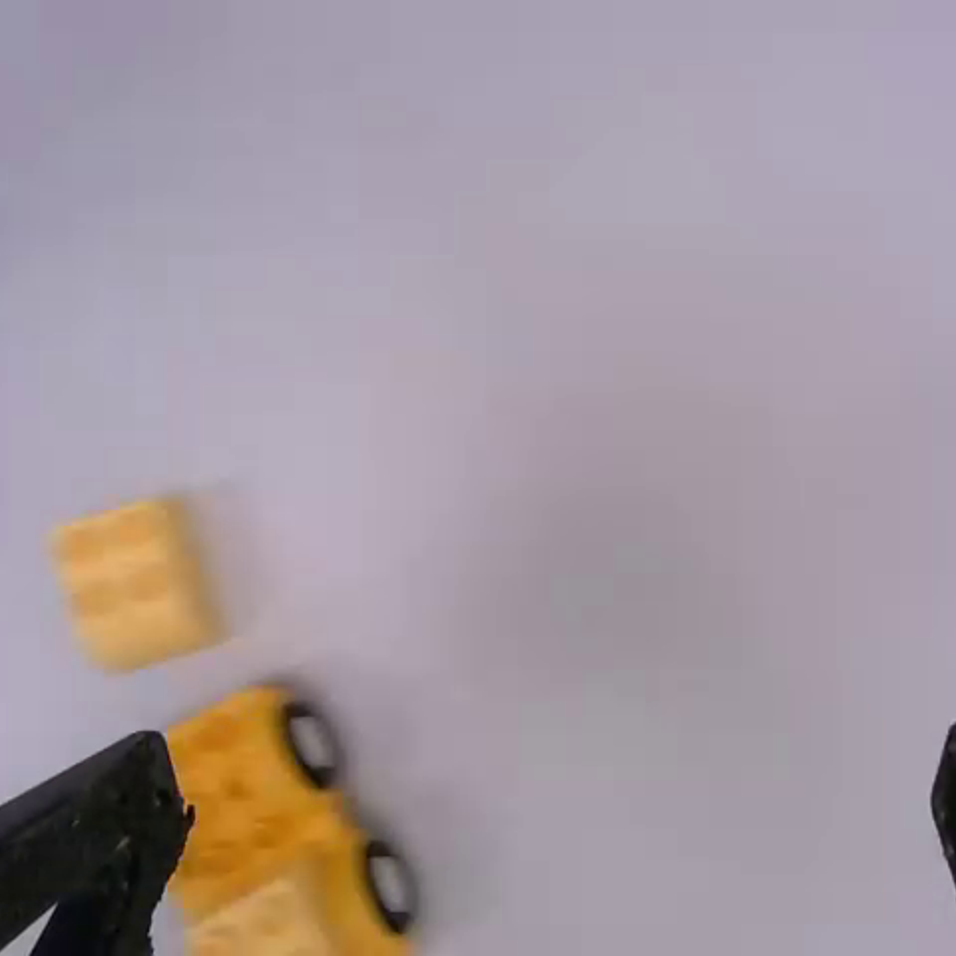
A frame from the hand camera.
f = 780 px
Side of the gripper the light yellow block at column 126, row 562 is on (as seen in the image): left
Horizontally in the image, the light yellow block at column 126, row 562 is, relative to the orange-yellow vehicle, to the left.
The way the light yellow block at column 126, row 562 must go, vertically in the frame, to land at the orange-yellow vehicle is down.
